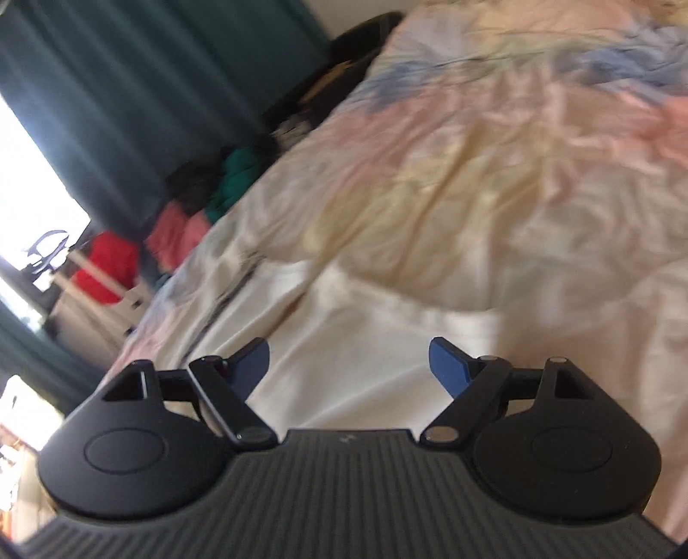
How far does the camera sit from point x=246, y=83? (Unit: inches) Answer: 56.2in
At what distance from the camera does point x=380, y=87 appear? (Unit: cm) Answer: 69.0cm
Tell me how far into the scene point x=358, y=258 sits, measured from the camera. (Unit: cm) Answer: 36.8cm
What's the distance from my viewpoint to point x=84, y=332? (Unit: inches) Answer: 50.9in
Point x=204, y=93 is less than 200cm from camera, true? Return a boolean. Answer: true
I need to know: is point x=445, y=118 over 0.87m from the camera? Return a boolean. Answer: false
